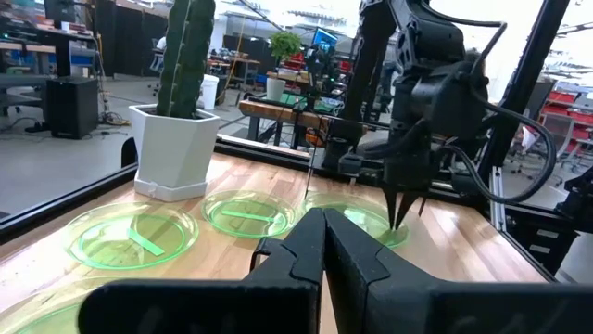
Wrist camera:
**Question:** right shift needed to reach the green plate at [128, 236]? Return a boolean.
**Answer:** false

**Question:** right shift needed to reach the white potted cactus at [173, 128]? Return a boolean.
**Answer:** false

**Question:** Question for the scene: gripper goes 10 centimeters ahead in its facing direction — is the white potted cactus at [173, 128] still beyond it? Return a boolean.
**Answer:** true

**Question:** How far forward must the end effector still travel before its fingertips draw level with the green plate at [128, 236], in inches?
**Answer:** about 9.7 inches

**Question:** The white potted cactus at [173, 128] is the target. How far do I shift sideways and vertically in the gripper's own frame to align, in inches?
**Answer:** 8.1 inches left, 1.7 inches down

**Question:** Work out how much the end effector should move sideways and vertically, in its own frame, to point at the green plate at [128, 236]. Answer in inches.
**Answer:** 9.4 inches left, 6.5 inches down

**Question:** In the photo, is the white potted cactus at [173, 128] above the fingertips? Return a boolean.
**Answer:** true

